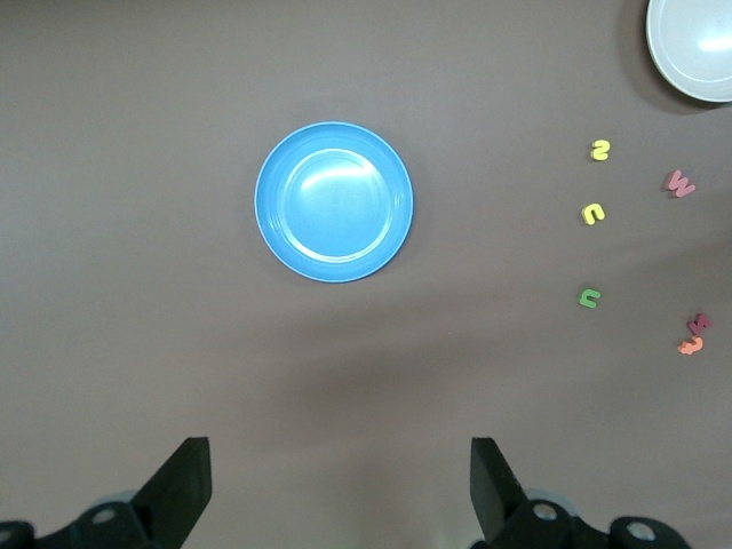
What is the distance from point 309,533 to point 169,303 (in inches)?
15.46

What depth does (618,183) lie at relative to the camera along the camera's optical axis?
57.0 cm

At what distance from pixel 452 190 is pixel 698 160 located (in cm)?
31.9

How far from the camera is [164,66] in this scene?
0.545m

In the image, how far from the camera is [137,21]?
0.536 m

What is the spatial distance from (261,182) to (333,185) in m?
0.089

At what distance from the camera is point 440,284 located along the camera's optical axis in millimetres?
591

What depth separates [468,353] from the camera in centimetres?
60.7

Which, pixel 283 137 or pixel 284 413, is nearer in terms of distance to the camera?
pixel 283 137

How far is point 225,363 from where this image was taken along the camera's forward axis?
60.8 centimetres

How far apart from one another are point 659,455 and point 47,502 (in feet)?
2.927

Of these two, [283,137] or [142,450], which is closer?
[283,137]

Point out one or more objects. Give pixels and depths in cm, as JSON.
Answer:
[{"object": "blue plate", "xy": [333, 201], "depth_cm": 56.8}]

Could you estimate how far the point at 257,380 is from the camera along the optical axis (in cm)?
61.3

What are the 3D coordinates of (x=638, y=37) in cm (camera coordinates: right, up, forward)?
(33.1, 29.8, 54.0)

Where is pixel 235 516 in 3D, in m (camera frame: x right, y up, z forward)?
(-0.198, -0.349, 0.648)

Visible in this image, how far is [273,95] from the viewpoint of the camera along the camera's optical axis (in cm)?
55.1
